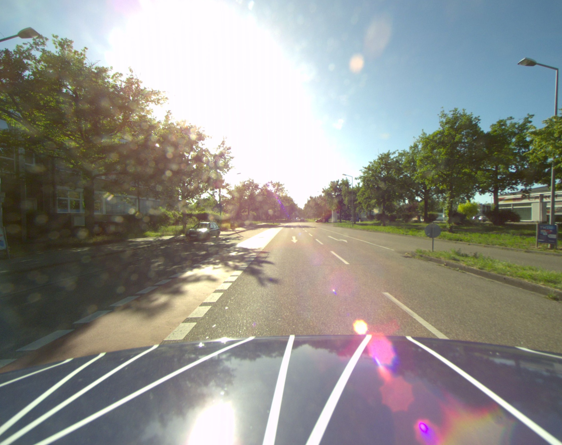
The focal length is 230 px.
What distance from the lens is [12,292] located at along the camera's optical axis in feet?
20.1

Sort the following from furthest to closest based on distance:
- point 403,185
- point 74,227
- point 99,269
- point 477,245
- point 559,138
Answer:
point 403,185 > point 74,227 > point 477,245 > point 559,138 > point 99,269

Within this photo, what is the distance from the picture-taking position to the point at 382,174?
1091 inches

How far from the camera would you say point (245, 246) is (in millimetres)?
14307

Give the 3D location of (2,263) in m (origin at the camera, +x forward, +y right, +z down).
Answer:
(9.27, -10.61, 1.54)

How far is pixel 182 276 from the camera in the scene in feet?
24.0

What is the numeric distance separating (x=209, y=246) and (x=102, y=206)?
17.5 metres

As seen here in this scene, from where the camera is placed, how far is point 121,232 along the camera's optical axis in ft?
68.0

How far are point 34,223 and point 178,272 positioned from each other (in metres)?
15.7

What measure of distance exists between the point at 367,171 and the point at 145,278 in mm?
28070

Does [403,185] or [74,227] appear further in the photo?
[403,185]

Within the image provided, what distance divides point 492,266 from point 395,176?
27.2 meters

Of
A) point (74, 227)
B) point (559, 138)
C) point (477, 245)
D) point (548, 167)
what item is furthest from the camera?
point (74, 227)

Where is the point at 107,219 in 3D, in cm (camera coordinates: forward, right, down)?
(2582, -1878, -32)

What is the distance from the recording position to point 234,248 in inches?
545

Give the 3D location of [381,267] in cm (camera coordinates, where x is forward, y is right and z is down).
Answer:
(756, 345, 152)

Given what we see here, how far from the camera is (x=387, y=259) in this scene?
9.02 meters

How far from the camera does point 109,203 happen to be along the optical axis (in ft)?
85.8

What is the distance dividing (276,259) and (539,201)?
37945 mm

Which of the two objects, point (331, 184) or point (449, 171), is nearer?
point (449, 171)

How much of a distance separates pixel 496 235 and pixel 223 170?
81.6 ft

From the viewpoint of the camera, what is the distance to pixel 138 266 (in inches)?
367
